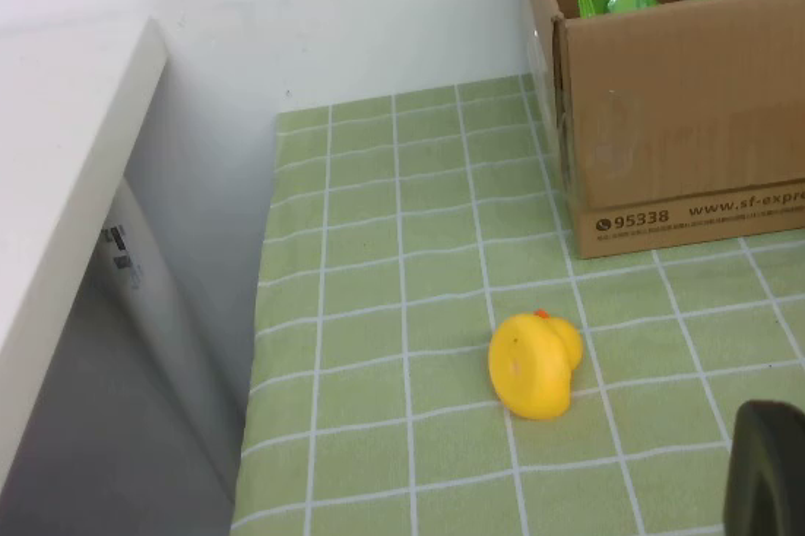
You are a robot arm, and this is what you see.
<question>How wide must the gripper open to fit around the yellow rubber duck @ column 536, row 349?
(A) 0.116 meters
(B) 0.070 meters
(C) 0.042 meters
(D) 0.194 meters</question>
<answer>(C)</answer>
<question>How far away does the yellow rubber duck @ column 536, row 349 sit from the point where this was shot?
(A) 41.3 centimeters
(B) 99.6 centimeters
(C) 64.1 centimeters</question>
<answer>(A)</answer>
